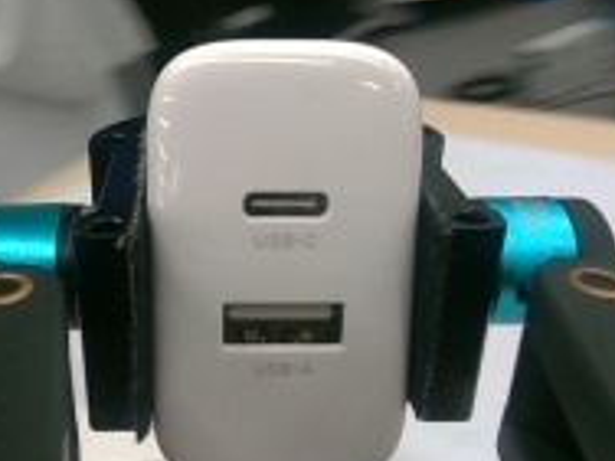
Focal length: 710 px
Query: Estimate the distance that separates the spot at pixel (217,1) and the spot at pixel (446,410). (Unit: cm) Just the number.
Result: 247.7
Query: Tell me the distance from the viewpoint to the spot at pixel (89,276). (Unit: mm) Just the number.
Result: 81
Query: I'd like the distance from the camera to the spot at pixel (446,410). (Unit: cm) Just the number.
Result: 9.8
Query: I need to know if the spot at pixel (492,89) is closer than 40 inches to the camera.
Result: No
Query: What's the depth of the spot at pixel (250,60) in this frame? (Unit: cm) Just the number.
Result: 8.9
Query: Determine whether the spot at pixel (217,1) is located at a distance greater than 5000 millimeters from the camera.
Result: No
